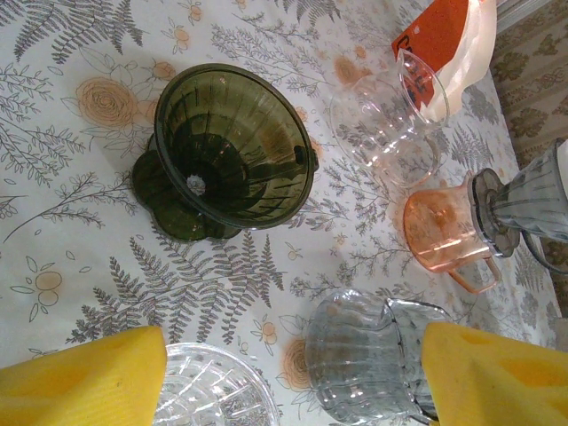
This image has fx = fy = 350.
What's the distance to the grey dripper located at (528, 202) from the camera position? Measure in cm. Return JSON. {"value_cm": 31.1}
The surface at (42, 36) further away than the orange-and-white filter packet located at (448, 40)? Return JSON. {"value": false}
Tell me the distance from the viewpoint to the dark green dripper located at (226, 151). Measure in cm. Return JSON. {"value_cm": 26.5}
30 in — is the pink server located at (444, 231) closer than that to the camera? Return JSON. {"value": true}
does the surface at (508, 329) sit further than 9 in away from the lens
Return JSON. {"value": true}
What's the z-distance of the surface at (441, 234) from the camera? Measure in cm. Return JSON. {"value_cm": 39.4}
